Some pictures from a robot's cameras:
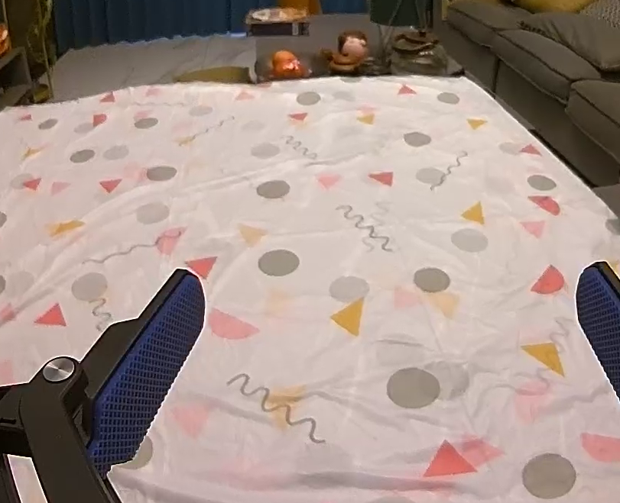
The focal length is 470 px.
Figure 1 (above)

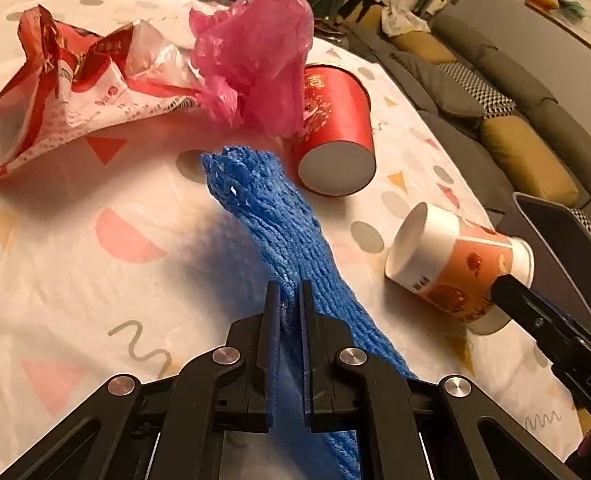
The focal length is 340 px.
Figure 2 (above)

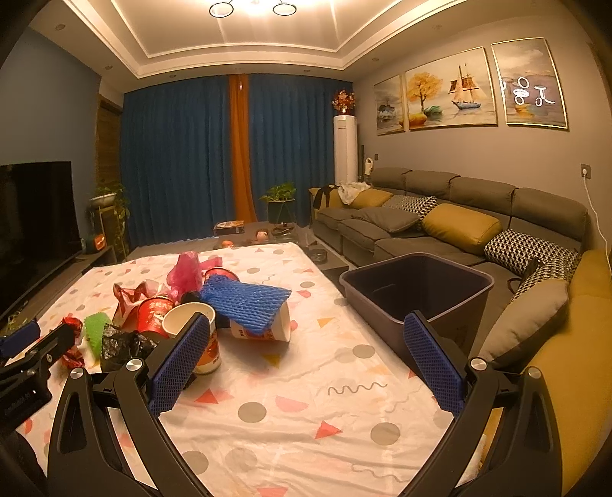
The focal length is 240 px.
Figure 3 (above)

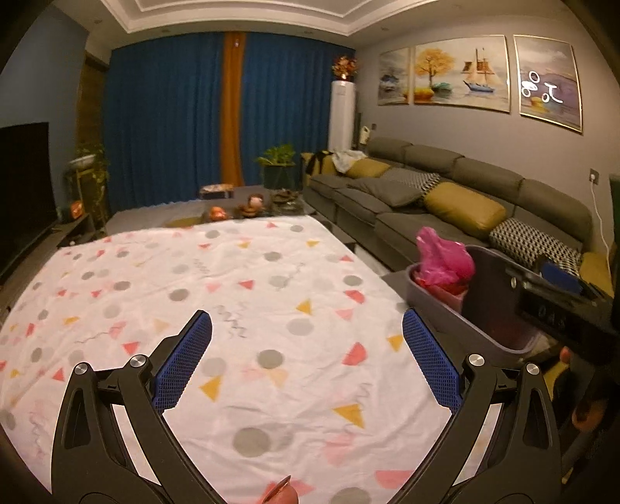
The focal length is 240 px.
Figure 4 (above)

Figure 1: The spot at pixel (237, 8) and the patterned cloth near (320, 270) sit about 307.3 cm from each other.
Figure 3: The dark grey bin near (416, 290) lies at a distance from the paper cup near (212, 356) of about 44.4 cm.
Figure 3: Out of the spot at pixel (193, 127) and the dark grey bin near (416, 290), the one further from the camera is the spot at pixel (193, 127).
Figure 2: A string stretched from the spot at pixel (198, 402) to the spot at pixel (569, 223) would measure 56.5 cm.
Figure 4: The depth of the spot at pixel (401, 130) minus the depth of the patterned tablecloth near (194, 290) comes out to 205.4 cm.
